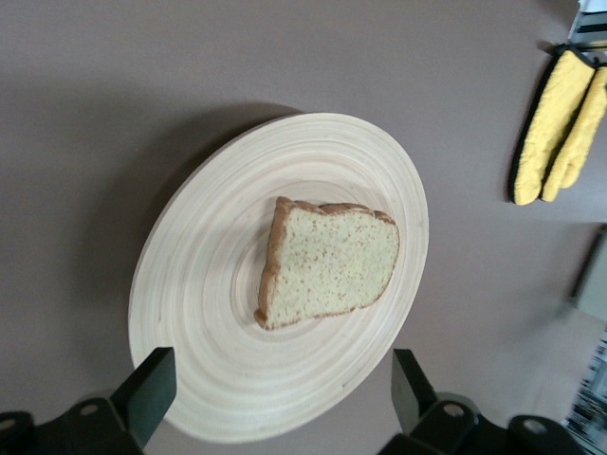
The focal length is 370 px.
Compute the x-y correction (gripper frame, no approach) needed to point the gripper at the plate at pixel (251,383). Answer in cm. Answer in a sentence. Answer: The in-plane displacement from the gripper axis to the plate at pixel (251,383) amounts to 4.1 cm left and 9.6 cm down.
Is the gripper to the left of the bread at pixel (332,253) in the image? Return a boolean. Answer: true
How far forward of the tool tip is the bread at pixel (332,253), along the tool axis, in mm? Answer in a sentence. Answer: Along where the gripper points, the separation between its tips and the bread at pixel (332,253) is 176 mm.
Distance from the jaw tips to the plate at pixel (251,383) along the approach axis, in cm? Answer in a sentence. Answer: The approach depth from the fingertips to the plate at pixel (251,383) is about 17.2 cm.
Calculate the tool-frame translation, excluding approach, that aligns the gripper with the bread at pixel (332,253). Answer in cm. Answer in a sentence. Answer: To center the bread at pixel (332,253) on the tool axis, the gripper moves 3.4 cm right and 2.7 cm up.
